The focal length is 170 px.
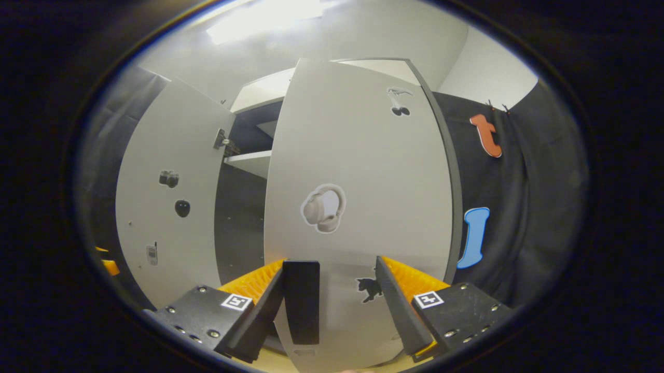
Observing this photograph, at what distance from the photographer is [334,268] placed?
0.537 feet

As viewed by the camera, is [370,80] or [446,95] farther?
[446,95]

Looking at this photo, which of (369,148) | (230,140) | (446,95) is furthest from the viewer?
(446,95)

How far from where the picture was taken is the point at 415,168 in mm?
202

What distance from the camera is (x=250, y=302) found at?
0.066 m

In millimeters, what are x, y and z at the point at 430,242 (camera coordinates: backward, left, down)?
(-187, -133, 80)

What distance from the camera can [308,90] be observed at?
19.5 cm

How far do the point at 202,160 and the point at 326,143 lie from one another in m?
0.302

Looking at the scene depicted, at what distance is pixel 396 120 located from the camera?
0.211 m

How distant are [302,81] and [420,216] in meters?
0.276

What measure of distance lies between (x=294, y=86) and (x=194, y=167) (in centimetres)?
27.9

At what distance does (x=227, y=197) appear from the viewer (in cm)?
36.8

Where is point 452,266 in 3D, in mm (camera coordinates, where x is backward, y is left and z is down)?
(-184, -187, 134)

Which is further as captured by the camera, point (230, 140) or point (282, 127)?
point (230, 140)

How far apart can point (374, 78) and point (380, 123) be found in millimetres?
122

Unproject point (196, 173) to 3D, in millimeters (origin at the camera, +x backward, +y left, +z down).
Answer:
(-273, 297, -42)

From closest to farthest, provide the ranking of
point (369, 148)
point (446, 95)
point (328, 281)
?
1. point (328, 281)
2. point (369, 148)
3. point (446, 95)

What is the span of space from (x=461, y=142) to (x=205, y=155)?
2.923 ft

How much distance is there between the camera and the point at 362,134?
197 mm

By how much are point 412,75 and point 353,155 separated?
11.85 inches

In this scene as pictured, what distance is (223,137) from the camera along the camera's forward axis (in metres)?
0.330

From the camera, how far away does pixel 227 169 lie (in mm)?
363

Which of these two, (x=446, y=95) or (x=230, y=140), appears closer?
(x=230, y=140)
